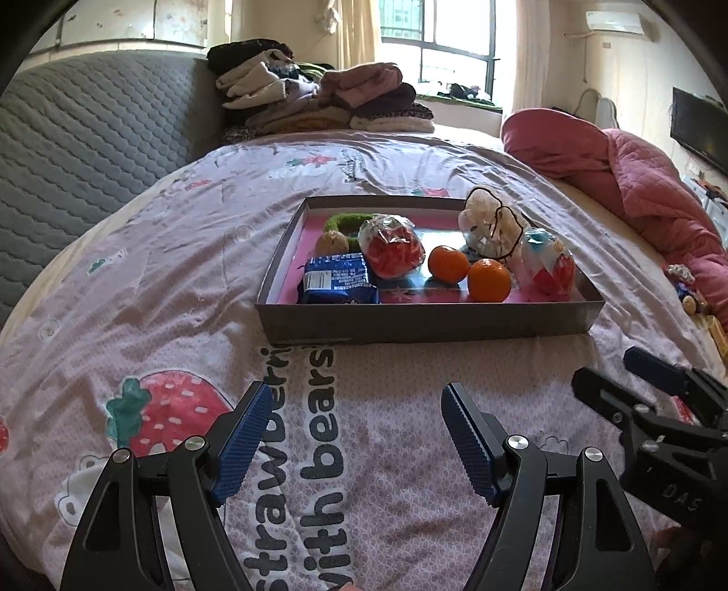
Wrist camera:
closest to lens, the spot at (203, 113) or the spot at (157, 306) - The spot at (157, 306).
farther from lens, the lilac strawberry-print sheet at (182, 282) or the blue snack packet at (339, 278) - The lilac strawberry-print sheet.
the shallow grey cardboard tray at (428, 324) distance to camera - 19.2 cm.
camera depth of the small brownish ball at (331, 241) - 25.7 cm.
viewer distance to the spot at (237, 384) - 17.0 cm.
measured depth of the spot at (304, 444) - 14.3 cm.
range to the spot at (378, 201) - 35.5 cm.
